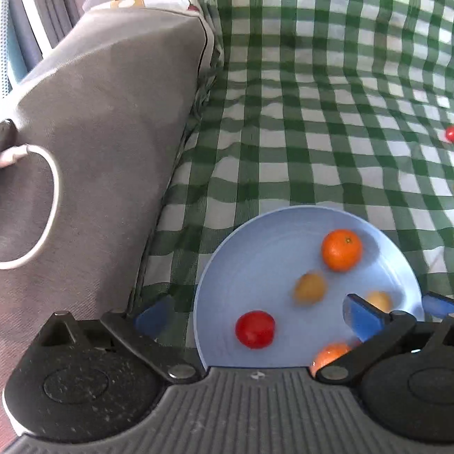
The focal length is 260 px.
Measured across, the red tomato comes to thirty-one millimetres.
The camera sees the red tomato at a depth of one hundred eighty-four millimetres.
